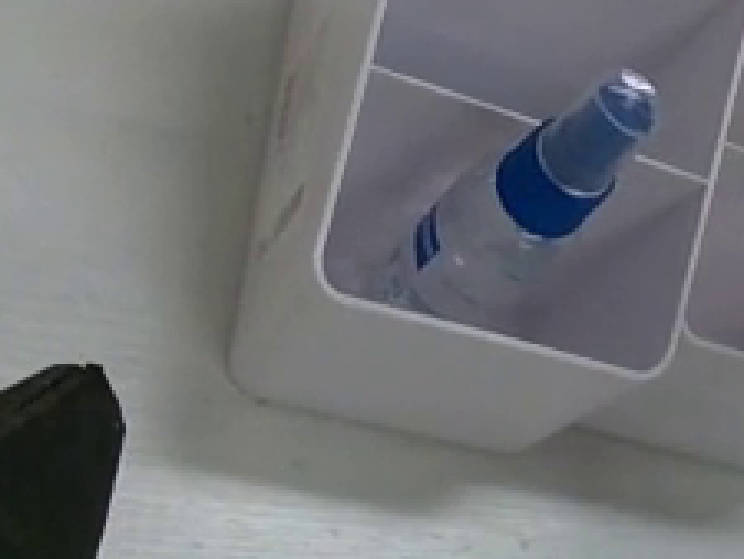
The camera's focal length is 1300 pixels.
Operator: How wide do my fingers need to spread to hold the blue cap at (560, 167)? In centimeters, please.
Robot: 1.8 cm
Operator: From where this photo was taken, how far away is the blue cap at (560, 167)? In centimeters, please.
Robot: 27.3 cm
